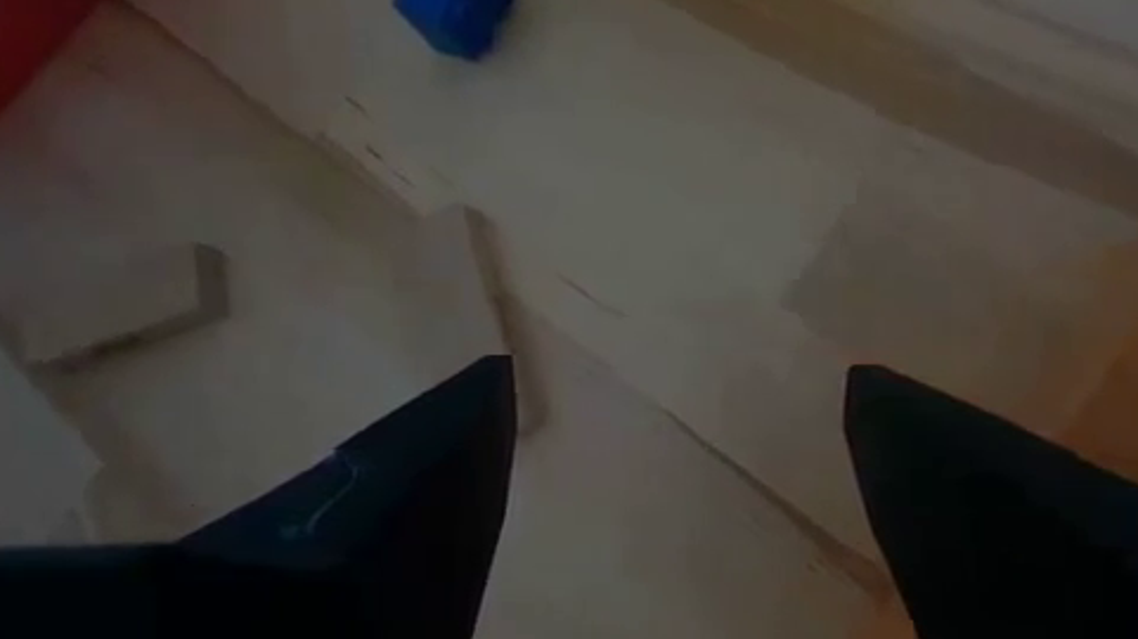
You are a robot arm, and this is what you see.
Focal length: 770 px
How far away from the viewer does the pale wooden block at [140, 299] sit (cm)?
27.2
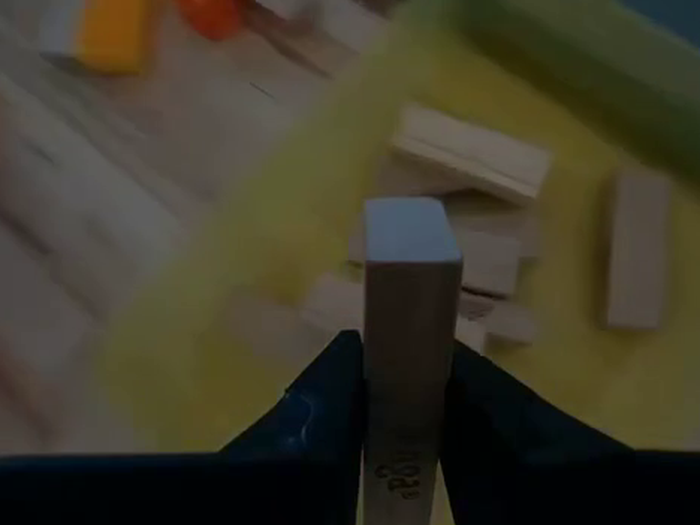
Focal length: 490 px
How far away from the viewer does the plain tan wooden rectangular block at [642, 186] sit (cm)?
23.0
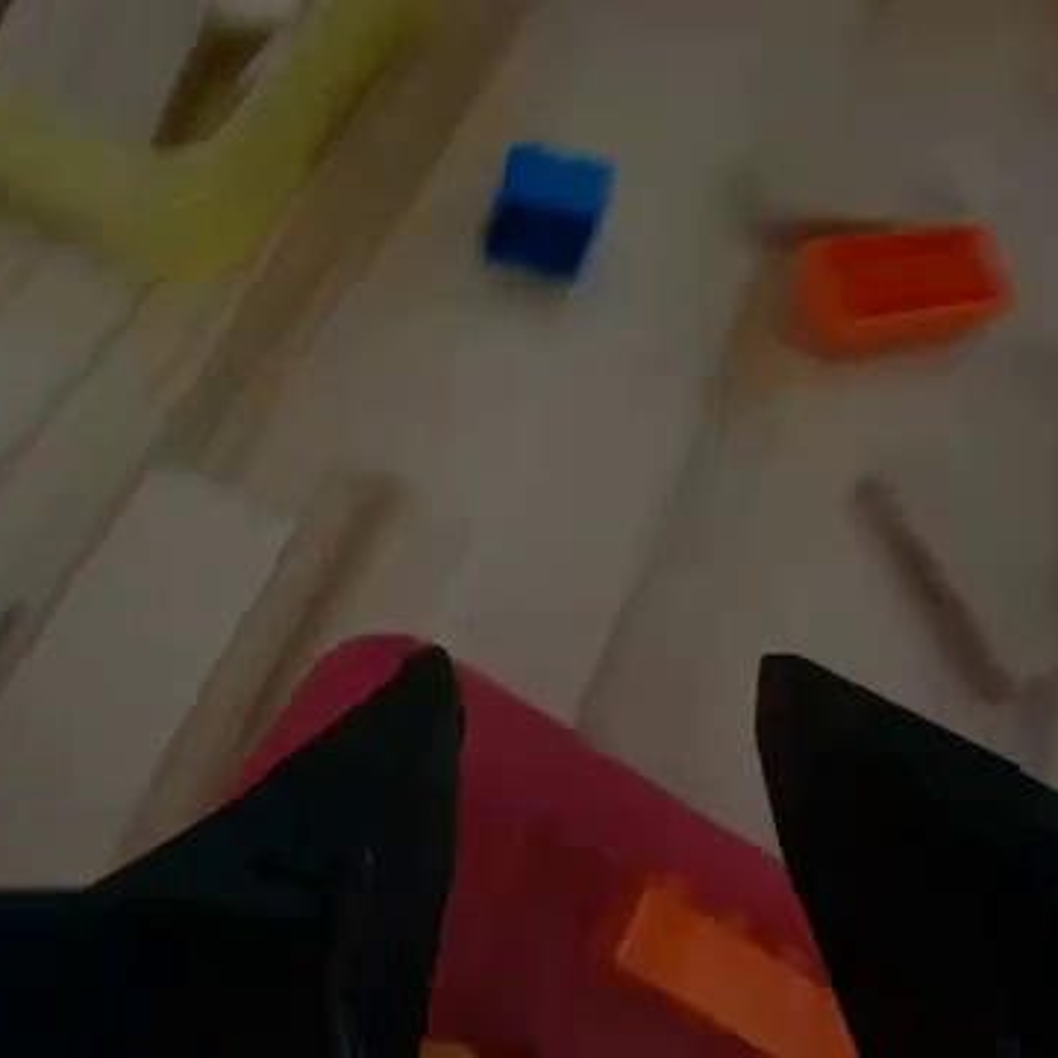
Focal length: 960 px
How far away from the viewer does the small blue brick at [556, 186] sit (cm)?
27.5
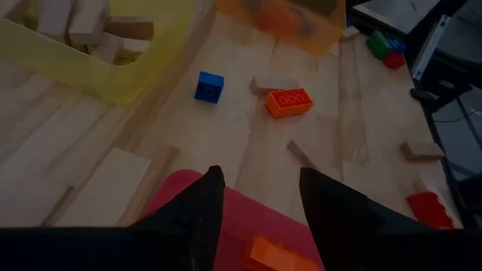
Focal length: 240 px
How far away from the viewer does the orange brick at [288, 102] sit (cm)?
35.0
